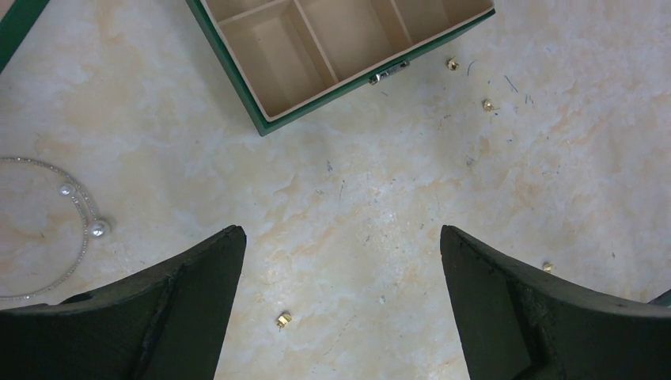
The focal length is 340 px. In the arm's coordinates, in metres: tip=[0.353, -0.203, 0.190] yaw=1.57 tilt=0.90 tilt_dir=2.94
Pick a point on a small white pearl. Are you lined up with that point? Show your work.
Small white pearl: at (99, 229)
Going straight down, the gripper lands at: (295, 211)
Offset right in the picture ~ -0.158 m
Offset up in the picture ~ -0.013 m
Picture right, in the arm's axes = (cos(yaw), sin(yaw)) = (cos(1.57), sin(1.57)) = (0.001, 1.000)
Picture up, in the arm's axes = (-sin(yaw), cos(yaw)) = (-1.000, 0.001)
Move = offset right * picture right + offset up * picture up = -0.158 * (0.001, 1.000) + (-0.013) * (-1.000, 0.001) = (0.013, -0.158) m
Goal = tip + move = (0.353, -0.203) + (0.013, -0.158) = (0.366, -0.361) m
Distance to move = sqrt(0.013**2 + (-0.158)**2) = 0.159 m
Lined up (within 0.02 m)? 0.159 >= 0.02, so no
